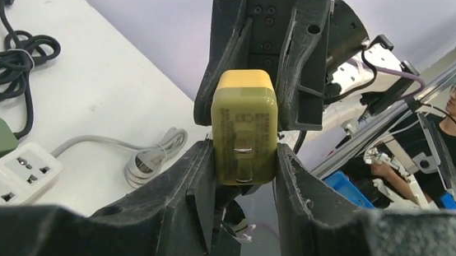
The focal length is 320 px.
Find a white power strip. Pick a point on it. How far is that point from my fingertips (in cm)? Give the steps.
Where the fingertips would meet: pixel (249, 146), depth ~ 15.0 cm
White power strip: pixel (26, 171), depth ~ 33.4 cm
Forward = object depth - fingertip depth = 33.4 - 15.0 = 18.4 cm
Right of the fingertips ~ -24.0 cm
Down from the fingertips ~ 4.8 cm
Total distance = sqrt(forward**2 + right**2 + down**2) = sqrt(18.4**2 + (-24.0)**2 + 4.8**2) = 30.6 cm
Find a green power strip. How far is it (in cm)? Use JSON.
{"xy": [4, 141], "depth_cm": 33.9}
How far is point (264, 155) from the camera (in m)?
0.138
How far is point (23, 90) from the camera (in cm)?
41.2
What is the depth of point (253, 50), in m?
0.231
